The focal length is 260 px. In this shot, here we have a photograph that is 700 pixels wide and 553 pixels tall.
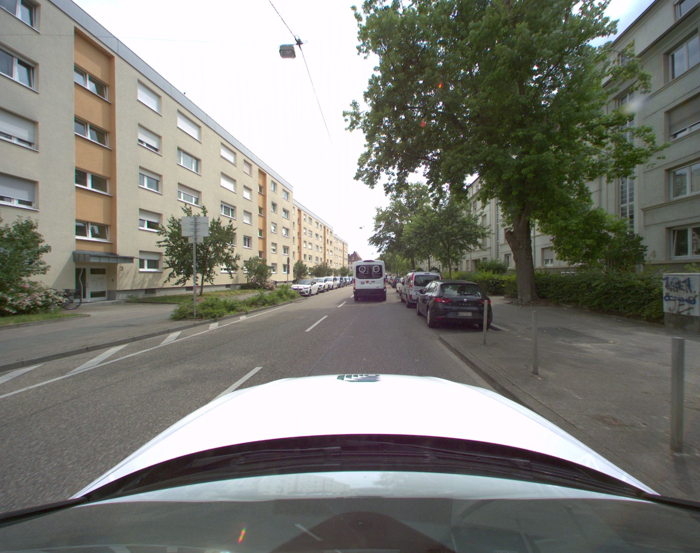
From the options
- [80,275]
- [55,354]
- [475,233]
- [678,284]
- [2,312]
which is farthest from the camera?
[475,233]

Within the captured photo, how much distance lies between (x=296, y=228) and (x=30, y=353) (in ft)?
152

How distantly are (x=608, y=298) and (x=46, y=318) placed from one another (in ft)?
63.3

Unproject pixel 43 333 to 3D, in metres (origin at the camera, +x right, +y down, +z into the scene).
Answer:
(-8.72, 1.61, 7.32)

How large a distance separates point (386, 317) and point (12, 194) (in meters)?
17.2

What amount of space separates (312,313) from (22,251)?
38.0 ft

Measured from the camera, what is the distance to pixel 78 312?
38.7 ft

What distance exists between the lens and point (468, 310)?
23.4 feet

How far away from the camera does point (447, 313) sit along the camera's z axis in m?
7.24

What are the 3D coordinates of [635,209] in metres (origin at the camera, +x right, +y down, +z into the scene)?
(16.67, -3.83, 15.55)

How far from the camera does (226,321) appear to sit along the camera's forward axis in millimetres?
9630

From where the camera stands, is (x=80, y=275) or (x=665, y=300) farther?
(x=80, y=275)

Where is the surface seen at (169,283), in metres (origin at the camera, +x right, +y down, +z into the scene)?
(-13.71, 0.59, 19.38)

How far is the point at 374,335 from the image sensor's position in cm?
653

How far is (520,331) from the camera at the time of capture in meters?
6.69

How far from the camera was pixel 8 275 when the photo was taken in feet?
30.7

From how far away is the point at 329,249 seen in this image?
74723mm

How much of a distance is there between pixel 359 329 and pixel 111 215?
58.1 feet

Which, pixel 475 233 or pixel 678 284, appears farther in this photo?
pixel 475 233

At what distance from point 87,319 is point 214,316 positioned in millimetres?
4607

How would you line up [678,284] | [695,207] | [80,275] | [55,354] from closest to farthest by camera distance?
[55,354] < [678,284] < [695,207] < [80,275]

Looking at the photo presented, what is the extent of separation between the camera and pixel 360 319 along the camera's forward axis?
8946 mm

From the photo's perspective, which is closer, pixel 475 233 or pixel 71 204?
pixel 71 204
